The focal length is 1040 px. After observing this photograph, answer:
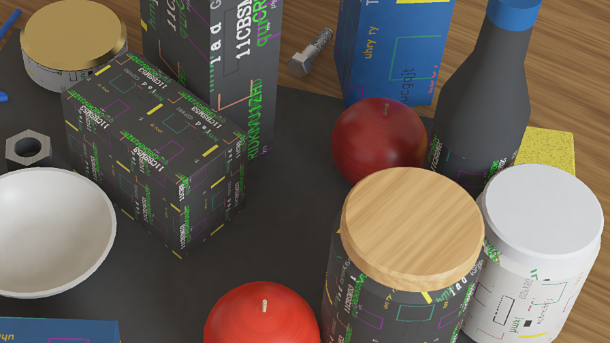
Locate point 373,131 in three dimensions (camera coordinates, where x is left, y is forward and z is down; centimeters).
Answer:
(-4.9, 75.0, -2.9)

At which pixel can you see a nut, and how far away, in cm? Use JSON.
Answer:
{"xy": [26, 145], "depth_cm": 79.1}

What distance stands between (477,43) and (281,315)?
0.205m

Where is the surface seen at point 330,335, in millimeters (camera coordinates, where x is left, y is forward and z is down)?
(-16, 647, 102)

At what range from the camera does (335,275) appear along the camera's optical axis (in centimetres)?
60.6

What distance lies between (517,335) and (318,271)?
14.8 centimetres

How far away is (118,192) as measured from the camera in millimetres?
752

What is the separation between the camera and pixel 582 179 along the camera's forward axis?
0.822 m

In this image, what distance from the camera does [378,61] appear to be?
81.3 centimetres

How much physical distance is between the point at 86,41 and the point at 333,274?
33.6cm

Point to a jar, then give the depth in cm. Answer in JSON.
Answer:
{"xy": [532, 254], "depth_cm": 62.8}

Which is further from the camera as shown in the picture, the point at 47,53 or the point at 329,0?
the point at 329,0

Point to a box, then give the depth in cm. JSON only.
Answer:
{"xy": [156, 151], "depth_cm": 69.7}

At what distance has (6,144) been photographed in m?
0.778

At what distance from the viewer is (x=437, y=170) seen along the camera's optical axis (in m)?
0.695

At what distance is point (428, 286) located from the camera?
0.572m

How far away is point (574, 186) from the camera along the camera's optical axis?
0.664 m

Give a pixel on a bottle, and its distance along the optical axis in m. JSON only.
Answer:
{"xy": [485, 101], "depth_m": 0.640}

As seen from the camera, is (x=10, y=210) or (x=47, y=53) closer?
(x=10, y=210)

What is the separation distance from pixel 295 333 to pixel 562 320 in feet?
0.614

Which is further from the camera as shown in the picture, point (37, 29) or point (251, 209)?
point (37, 29)
